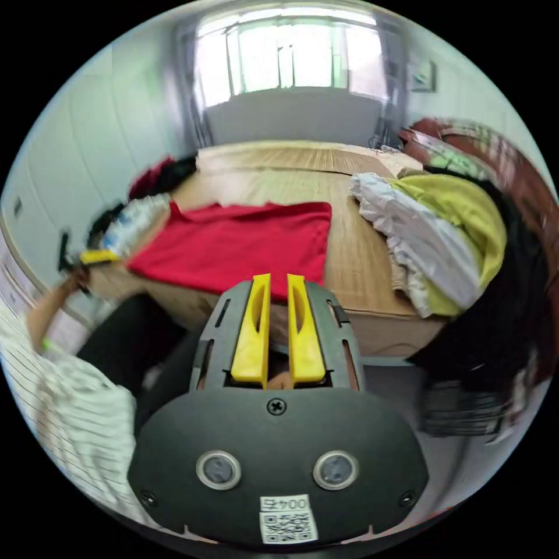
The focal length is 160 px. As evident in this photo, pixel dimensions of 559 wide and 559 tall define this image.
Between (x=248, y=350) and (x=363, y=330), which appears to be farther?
(x=363, y=330)

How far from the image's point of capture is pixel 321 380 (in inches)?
2.38

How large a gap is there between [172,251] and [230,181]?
1.604 feet

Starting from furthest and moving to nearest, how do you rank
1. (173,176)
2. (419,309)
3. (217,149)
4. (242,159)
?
(217,149)
(242,159)
(173,176)
(419,309)

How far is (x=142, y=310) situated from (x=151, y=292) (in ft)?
0.212

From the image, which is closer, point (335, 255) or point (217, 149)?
point (335, 255)

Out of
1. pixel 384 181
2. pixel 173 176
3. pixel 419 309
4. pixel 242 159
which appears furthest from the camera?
pixel 242 159

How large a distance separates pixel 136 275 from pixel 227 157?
1134mm

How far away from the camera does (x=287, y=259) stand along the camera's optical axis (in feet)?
1.180

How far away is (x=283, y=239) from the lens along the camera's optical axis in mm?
404

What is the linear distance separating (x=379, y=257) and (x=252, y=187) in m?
0.572

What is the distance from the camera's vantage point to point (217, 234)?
441 mm

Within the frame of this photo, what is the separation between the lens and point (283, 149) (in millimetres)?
1000

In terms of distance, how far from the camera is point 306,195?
1.806ft

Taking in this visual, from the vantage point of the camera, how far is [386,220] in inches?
14.34

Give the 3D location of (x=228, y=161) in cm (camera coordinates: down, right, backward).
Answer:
(-87.3, -37.3, -92.8)

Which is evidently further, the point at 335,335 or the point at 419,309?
the point at 419,309

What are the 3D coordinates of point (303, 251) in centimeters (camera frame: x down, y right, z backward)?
(-7.6, 5.2, -37.4)

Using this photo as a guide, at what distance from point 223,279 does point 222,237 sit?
0.151m

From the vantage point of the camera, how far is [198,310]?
1.286 ft

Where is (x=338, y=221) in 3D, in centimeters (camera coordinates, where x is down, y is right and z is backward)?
(-18.8, 17.5, -45.3)

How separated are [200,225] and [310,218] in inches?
13.82

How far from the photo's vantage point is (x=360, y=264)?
358mm
